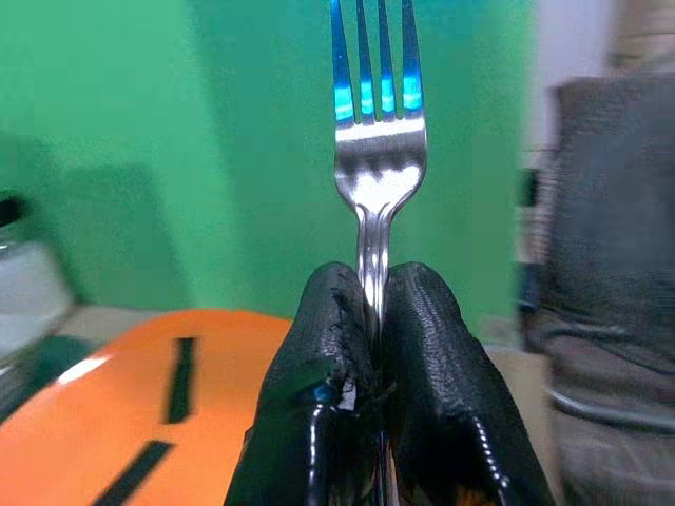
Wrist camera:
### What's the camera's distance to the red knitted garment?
I don't see the red knitted garment anywhere in the frame.

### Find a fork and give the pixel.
(378, 125)

